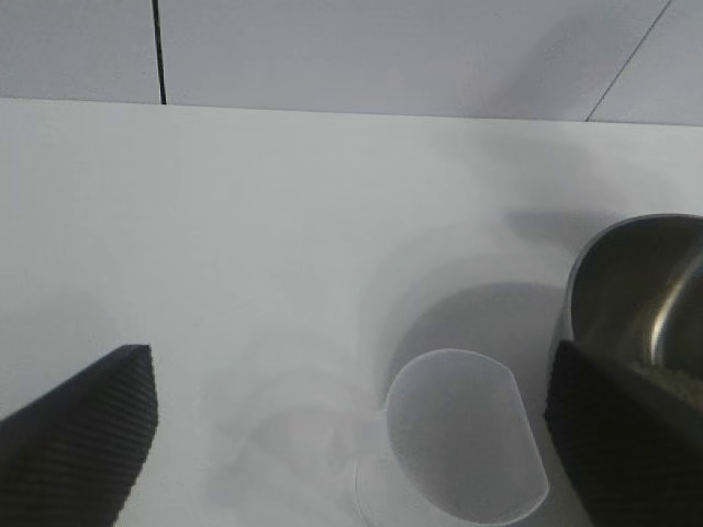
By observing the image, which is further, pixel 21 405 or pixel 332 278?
pixel 332 278

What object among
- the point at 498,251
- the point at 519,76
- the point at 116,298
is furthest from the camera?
the point at 519,76

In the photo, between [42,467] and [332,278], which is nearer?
[42,467]

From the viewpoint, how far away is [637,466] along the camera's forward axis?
3.58 inches

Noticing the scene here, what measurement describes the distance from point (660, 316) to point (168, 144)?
34.6 centimetres

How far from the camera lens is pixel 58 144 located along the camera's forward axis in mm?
385

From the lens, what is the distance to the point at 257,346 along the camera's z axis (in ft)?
1.038

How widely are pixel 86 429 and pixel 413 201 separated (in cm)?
34.0

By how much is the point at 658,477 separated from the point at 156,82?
0.417 m

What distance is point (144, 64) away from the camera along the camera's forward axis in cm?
40.6

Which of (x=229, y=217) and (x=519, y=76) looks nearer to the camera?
(x=229, y=217)

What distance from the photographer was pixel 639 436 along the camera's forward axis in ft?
0.296

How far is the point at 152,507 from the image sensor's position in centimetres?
25.8

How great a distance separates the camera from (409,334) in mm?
340

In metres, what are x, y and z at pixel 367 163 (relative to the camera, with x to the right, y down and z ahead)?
(0.007, -0.066, 0.436)

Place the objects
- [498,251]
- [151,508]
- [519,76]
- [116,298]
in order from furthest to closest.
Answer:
[519,76]
[498,251]
[116,298]
[151,508]

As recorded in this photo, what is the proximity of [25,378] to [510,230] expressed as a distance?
31.7 centimetres

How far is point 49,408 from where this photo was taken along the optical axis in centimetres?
9.1

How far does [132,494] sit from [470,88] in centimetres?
39.1

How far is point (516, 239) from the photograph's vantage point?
41.1cm

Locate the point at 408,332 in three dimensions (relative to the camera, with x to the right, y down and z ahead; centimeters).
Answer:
(3.0, 5.0, 34.1)

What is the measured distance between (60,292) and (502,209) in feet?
0.990

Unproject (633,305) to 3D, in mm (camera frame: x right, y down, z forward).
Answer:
(166, 34, 345)
